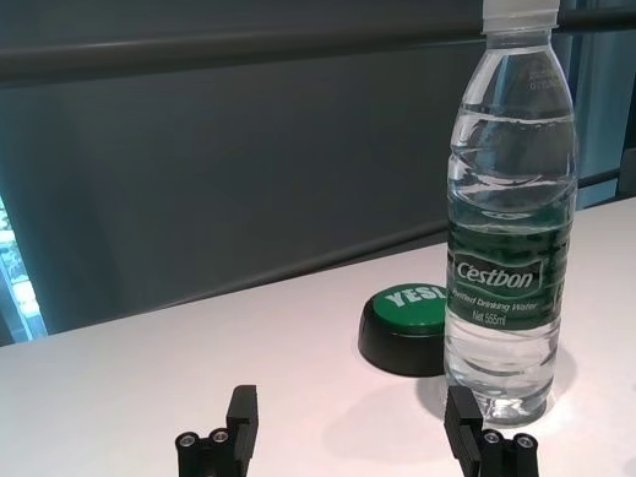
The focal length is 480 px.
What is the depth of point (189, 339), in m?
0.397
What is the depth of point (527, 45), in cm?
20.8
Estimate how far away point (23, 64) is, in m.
0.503
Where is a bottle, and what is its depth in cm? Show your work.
Position in the image: (511, 166)
Edge pixels: (448, 201), (573, 203)
Size in the image = sqrt((573 - 448)**2 + (203 - 201)**2) = 125 px
Real size ~ 5.7 cm
Depth = focal length * real size / size in the image = 480 * 5.7 / 125 = 21.9 cm
